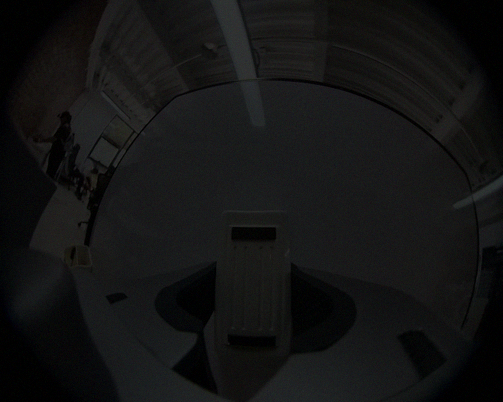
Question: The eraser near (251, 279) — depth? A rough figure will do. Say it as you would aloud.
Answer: Eight centimetres.

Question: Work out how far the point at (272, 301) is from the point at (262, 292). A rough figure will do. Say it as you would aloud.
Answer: One centimetre.

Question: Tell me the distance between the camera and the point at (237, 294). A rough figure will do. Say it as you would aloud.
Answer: Seven centimetres.

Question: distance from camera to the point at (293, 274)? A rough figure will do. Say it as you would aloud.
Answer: Eight centimetres.

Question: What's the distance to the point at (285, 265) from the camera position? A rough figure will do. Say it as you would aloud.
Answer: Eight centimetres.

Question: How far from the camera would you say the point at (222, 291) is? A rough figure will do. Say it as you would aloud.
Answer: Seven centimetres.

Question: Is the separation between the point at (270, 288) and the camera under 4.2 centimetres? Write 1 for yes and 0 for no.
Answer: 0

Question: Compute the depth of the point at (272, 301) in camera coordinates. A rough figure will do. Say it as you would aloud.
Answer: Seven centimetres.

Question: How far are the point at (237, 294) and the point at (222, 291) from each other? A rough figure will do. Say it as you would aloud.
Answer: One centimetre.

